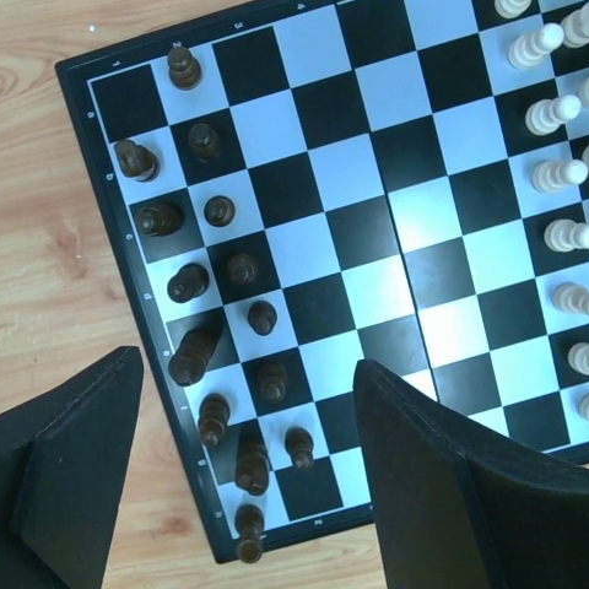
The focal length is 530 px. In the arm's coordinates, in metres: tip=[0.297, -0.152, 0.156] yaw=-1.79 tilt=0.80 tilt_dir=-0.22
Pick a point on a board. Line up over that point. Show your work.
Board: pixel (363, 97)
Where the gripper would land: (250, 318)
Gap right in the image ≈ 0.055 m
Gap up in the image ≈ 0.111 m
Image right, in the arm's axes = (cos(yaw), sin(yaw)) = (cos(-1.79), sin(-1.79)) = (-0.217, -0.976)
Image up, in the arm's axes = (-sin(yaw), cos(yaw)) = (0.976, -0.217)
Move = gap right × image right + gap up × image up = 0.055 × (-0.217, -0.976) + 0.111 × (0.976, -0.217) = (0.096, -0.078) m
Goal = tip + move = (0.297, -0.152) + (0.096, -0.078) = (0.393, -0.230) m
Length of the move = √(0.096² + (-0.078)²) = 0.124 m
Lined up to begin with (within 0.02 m)? 0.124 ≥ 0.02, so no
